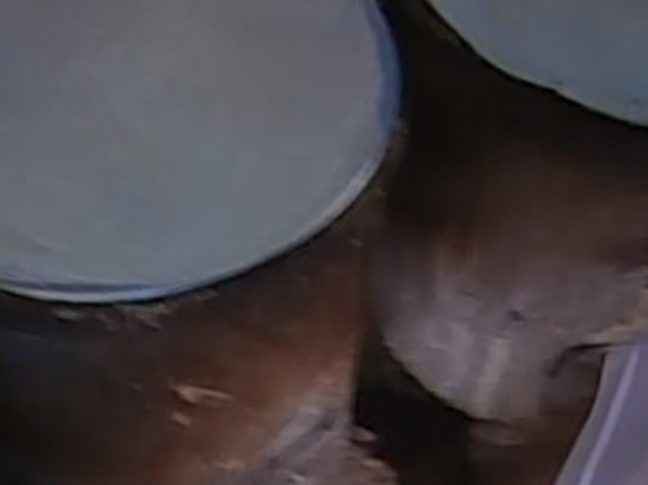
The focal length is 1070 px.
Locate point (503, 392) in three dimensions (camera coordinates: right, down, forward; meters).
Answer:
(0.180, 0.151, 1.076)

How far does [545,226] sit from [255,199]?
0.921 ft

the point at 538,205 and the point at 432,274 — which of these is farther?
the point at 432,274

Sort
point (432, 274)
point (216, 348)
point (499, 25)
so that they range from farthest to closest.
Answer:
point (432, 274)
point (499, 25)
point (216, 348)

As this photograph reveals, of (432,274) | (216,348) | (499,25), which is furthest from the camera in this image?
(432,274)

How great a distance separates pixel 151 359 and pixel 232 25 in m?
0.242

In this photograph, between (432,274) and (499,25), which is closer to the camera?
(499,25)

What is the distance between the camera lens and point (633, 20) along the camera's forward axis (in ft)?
2.459

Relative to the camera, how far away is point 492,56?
2.477 ft

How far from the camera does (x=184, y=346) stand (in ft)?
2.169

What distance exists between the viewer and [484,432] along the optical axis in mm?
1196

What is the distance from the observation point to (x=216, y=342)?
0.682 m

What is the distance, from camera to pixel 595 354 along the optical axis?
987 millimetres

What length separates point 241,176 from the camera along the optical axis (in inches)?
26.75

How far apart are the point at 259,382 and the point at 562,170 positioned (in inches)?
10.71

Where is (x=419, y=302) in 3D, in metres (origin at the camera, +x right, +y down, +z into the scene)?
(0.091, 0.058, 1.017)

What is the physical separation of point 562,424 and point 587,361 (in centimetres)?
12.1

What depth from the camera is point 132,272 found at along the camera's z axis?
2.003 feet

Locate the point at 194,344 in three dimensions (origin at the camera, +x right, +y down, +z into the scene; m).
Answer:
(-0.082, 0.064, 0.664)

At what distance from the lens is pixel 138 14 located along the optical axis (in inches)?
28.73

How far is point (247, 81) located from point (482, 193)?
22.3cm

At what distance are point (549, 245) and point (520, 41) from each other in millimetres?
186
